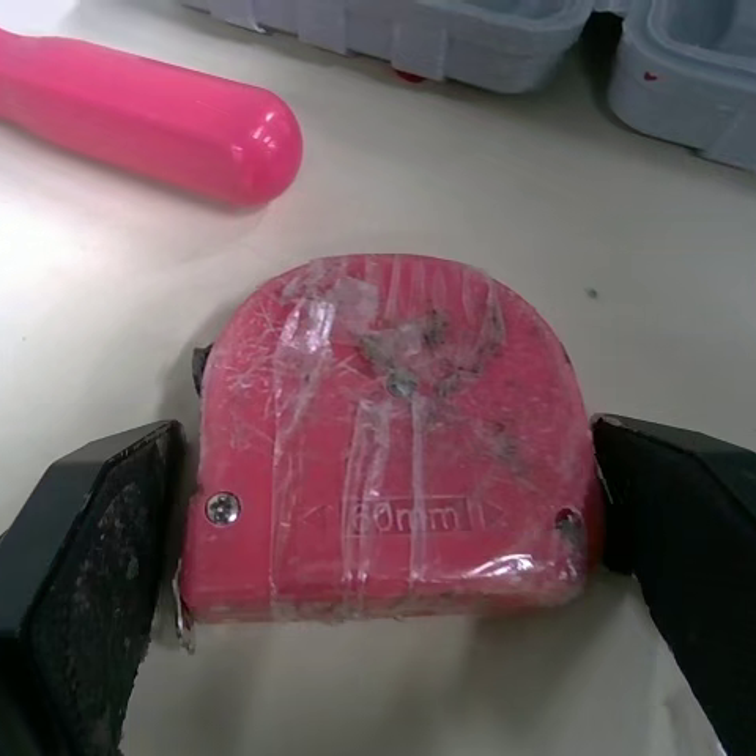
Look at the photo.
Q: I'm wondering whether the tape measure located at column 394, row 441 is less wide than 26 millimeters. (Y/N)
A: N
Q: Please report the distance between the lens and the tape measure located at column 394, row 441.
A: 85 millimeters
